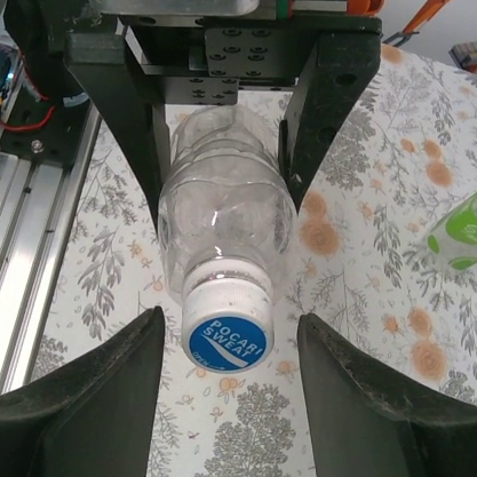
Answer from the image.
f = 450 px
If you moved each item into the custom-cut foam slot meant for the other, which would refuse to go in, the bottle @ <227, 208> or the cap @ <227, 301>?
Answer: the bottle
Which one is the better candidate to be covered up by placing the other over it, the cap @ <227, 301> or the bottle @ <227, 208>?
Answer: the cap
